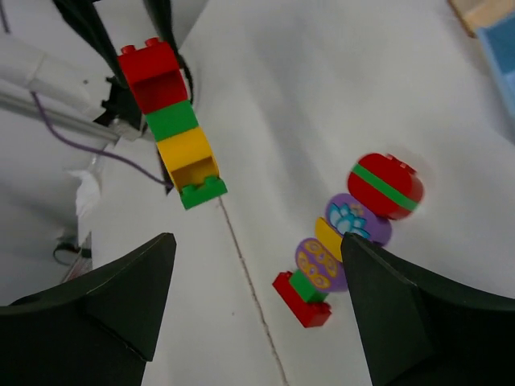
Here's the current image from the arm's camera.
- the green lego at [174, 120] offset from gripper (L/R): 2.2 inches to the left.
- the light blue bin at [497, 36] sideways correction: 6.7 inches to the right.
- TCP advance needed to reach the green lego at [174, 120]: 3.7 inches.
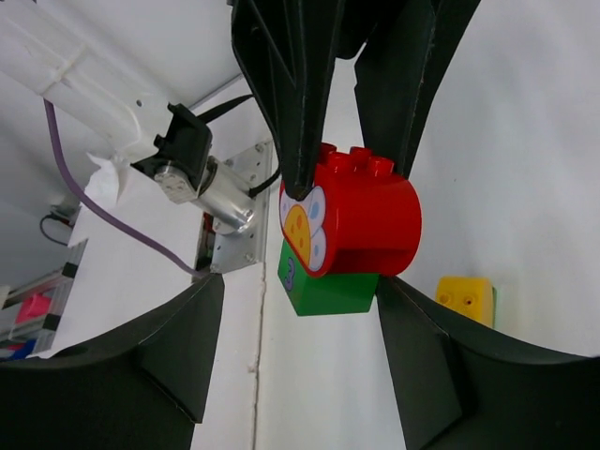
- the yellow brick offset from gripper (L/R): 4.5 inches to the right.
- the green lego sideways correction: 0.4 inches to the right.
- TCP advance needed to reach the yellow brick: 2.0 inches.
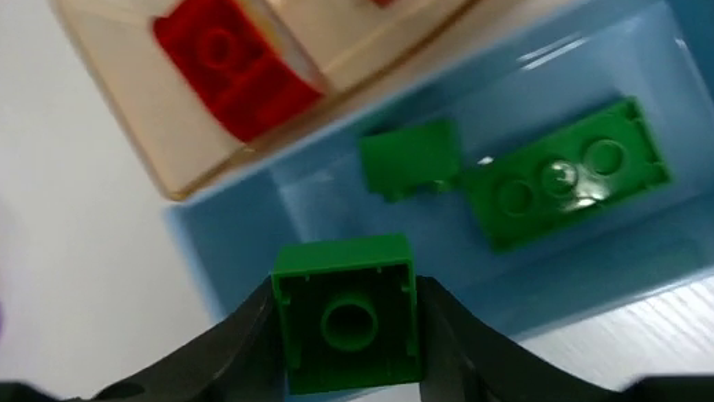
- the light blue bin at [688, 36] offset from gripper (L/R): 4.4 inches to the right.
- TCP advance needed to reach the light blue bin: 3.0 inches.
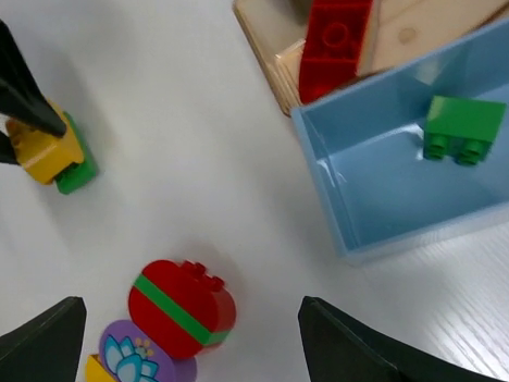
- the light blue bin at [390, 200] offset from gripper (L/R): 4.5 inches to the right.
- TCP advance needed to reach the green lego at [463, 126]: 3.7 inches.
